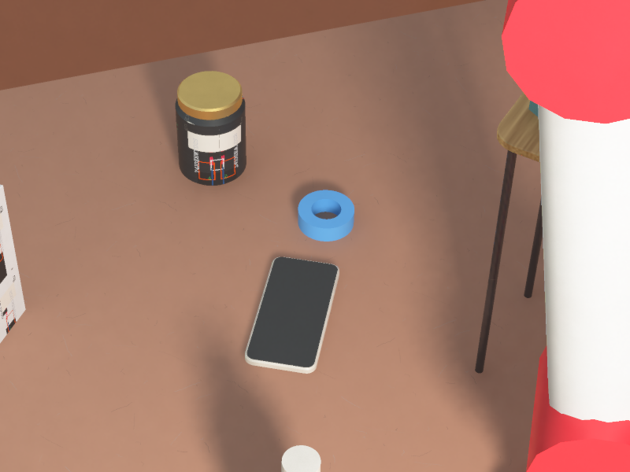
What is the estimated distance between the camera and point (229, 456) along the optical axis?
129.8cm

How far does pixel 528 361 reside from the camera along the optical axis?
4.553 feet

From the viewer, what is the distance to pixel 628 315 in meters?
0.968

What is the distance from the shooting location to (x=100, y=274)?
146.2 cm

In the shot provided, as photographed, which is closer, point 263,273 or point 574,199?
point 574,199

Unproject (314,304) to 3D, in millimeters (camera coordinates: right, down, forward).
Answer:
(0, 69, 1426)

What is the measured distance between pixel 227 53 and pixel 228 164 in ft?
0.805

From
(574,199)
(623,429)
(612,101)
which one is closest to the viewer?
(612,101)

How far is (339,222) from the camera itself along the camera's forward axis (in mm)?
1497

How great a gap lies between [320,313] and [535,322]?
0.710 ft

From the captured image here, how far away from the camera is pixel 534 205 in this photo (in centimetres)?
154.9

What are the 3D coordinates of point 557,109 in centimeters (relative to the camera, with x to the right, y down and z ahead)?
(14.2, -7.4, 83.3)

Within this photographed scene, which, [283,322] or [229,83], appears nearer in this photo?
[283,322]

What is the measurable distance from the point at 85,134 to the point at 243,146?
19.9cm

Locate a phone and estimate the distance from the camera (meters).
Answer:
[292, 315], 1.414 meters

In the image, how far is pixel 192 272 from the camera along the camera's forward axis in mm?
1466

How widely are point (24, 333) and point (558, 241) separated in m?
0.650

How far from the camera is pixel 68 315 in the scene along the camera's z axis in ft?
4.660
